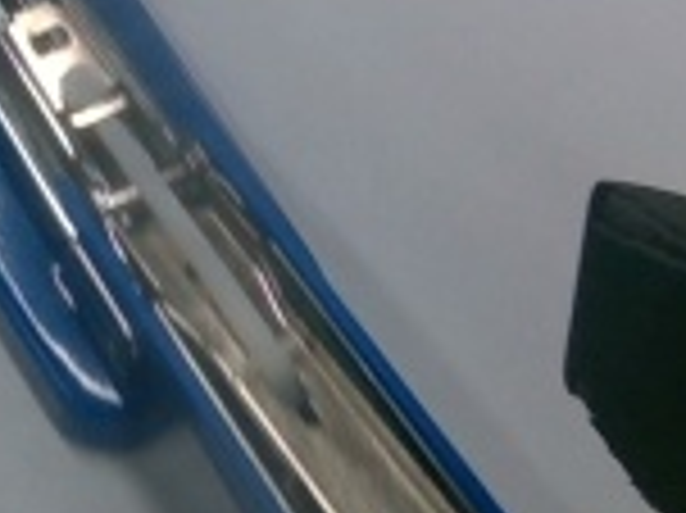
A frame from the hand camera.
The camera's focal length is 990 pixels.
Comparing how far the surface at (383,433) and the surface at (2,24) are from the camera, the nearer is the surface at (383,433).
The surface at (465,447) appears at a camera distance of 0.167 m.
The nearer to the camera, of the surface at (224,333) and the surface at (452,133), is the surface at (224,333).
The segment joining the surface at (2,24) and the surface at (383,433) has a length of 0.089 m.
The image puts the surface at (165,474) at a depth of 0.154 m.
